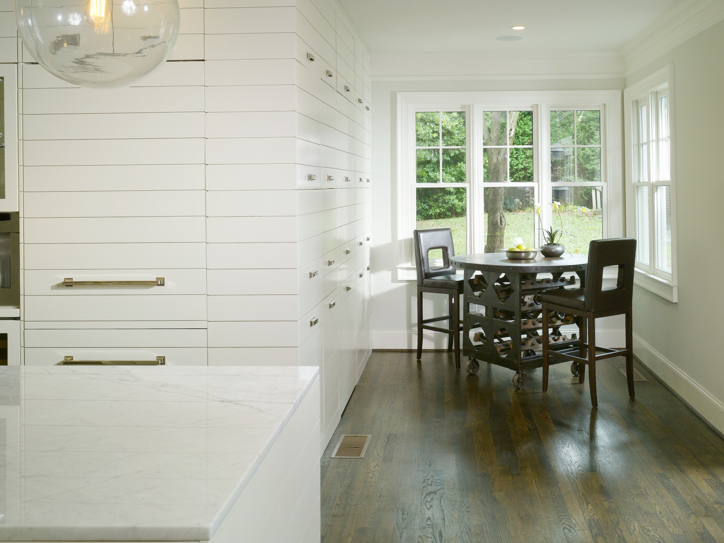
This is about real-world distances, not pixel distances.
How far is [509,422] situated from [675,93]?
2452mm

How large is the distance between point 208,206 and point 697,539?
8.05ft

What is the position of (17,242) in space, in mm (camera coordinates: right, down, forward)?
(-1592, -135, 3691)

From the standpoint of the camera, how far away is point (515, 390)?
5.69 m

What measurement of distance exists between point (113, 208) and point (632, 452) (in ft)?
9.55

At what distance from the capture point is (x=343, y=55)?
205 inches

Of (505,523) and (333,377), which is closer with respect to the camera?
(505,523)

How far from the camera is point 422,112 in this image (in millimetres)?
7272

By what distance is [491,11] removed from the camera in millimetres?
5355

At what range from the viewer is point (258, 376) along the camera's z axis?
7.21 feet

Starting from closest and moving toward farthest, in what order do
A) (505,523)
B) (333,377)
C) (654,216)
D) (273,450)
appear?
(273,450), (505,523), (333,377), (654,216)

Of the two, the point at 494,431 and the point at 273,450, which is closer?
the point at 273,450

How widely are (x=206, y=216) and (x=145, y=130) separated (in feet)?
1.54

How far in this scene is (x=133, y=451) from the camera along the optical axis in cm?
154

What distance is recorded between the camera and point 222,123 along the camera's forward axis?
3.61 m

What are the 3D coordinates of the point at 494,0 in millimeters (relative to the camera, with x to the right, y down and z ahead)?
(811, -1660, 5044)

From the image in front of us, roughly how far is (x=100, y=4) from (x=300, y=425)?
111cm

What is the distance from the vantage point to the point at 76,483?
4.44ft

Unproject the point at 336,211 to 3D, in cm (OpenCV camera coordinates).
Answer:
(-16, -36, 484)

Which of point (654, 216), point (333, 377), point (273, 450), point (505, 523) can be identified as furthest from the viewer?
point (654, 216)

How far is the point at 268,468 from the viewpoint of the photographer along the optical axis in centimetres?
165

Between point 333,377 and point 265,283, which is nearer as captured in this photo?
point 265,283

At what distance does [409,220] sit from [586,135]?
172 centimetres
